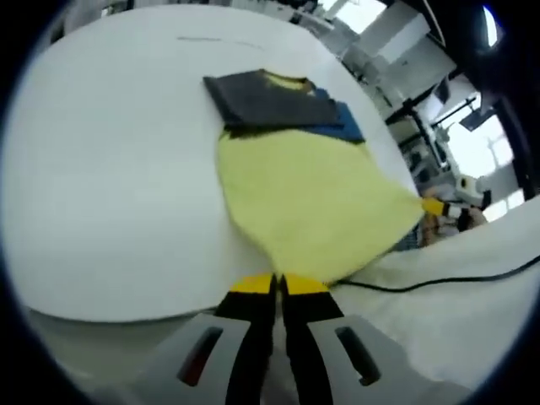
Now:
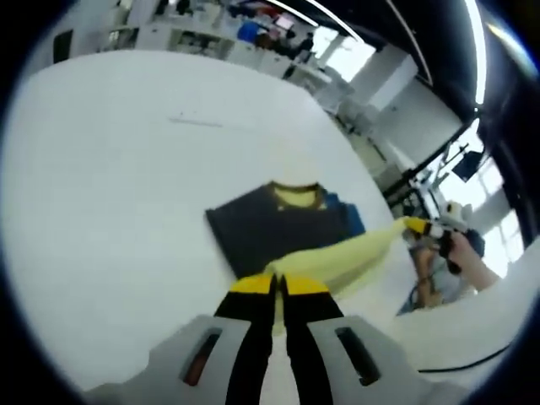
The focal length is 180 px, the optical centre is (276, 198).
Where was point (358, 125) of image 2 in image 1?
[366, 73]
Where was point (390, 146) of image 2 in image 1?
[398, 93]
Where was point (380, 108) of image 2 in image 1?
[390, 60]
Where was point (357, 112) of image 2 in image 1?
[365, 61]
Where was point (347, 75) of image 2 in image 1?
[356, 28]
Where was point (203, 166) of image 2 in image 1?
[205, 59]
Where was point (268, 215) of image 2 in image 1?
[257, 86]
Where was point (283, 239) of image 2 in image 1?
[270, 101]
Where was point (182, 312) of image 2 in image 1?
[169, 139]
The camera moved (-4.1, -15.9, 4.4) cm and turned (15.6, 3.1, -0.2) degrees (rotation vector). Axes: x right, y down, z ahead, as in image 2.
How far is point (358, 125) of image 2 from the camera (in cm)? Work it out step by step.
Same point in image 1: (366, 73)
Lens distortion: too large to triangulate
Depth by eye: about 302.8 cm
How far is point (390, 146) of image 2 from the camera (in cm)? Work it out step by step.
Same point in image 1: (398, 93)
Lens distortion: too large to triangulate
Depth by eye: about 183.1 cm
